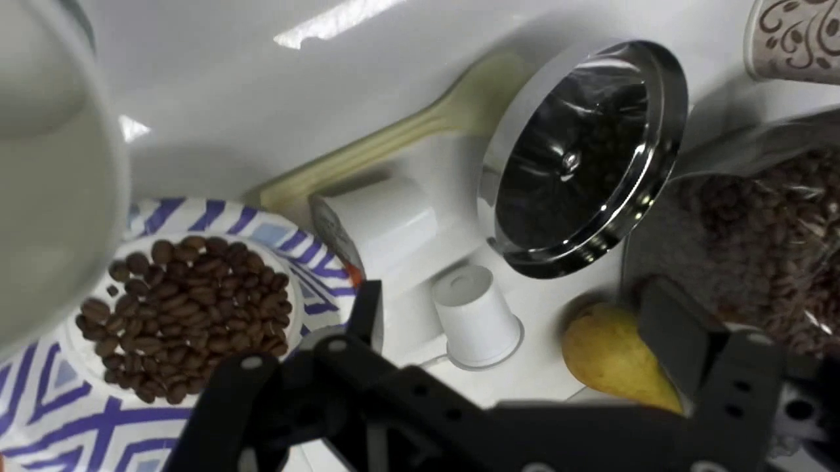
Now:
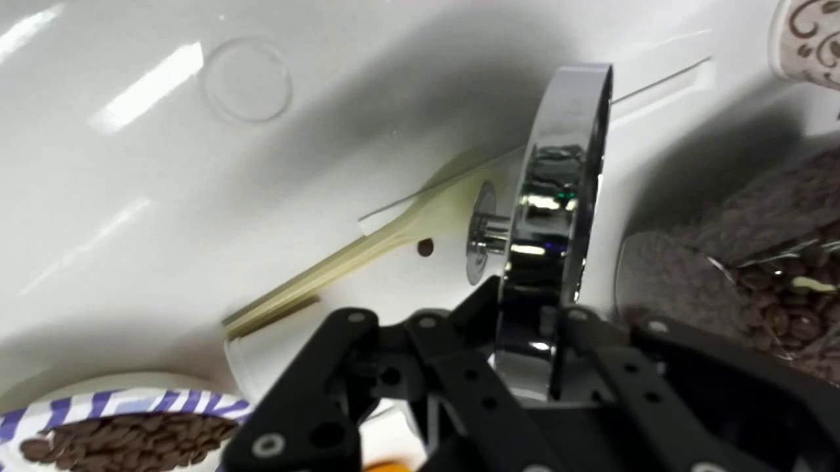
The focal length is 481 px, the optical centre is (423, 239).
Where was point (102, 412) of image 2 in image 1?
[242, 230]
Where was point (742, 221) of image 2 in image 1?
[749, 155]
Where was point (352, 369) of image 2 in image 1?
on the gripper
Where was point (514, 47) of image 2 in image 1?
out of view
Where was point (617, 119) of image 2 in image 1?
hidden
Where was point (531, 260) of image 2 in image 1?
moved
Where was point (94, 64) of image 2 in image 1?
out of view
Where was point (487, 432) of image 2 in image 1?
on the gripper
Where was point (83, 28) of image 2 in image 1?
out of view
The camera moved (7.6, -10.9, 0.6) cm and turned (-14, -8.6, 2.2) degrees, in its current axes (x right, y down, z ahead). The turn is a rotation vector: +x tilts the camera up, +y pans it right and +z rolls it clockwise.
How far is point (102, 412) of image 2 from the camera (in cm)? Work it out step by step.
In image 1: (242, 230)
Lens distortion: small
Corrected for the turn = (242, 230) rotated by (14, 8.6, -2.2) degrees = (314, 118)
Disparity in y = 118 − 412 = -294 px
Pixels from centre = 118 − 239 = -121 px
Depth = (focal length × move down − pixels from centre × move ahead) / disparity = (481 × (-10.9) − (-121) × 0.6) / (-294) = (-5242.9 − (-72.6)) / (-294) = -5170.3 / (-294) = 17.6 cm
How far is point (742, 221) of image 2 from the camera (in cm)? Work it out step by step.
In image 1: (749, 155)
Lens distortion: small
Corrected for the turn = (749, 155) rotated by (14, 8.6, -2.2) degrees = (898, -13)
Disparity in y = -13 − 221 = -234 px
Pixels from centre = -13 − 239 = -252 px
Depth = (focal length × move down − pixels from centre × move ahead) / disparity = (481 × (-10.9) − (-252) × 0.6) / (-234) = (-5242.9 − (-151.2)) / (-234) = -5091.7 / (-234) = 21.8 cm
